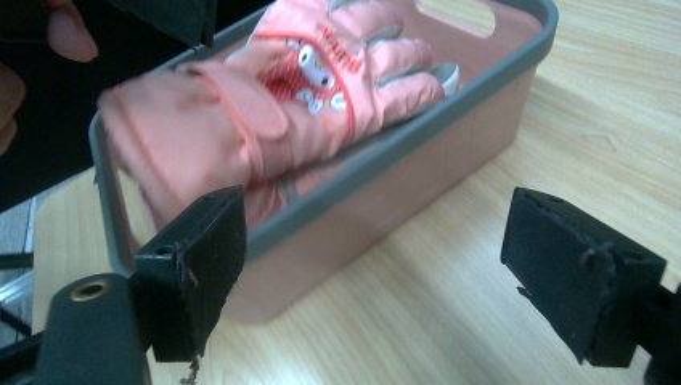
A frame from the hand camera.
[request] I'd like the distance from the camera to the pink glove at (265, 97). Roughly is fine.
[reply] 7 in.
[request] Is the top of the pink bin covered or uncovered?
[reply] Uncovered
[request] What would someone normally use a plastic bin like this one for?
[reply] Storing and carrying things
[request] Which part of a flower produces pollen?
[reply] The anther
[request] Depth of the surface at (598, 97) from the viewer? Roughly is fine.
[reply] 10 in.
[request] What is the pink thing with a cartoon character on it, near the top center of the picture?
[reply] It is a padded pink glove.
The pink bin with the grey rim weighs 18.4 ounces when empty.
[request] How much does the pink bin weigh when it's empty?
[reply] 18.4 ounces
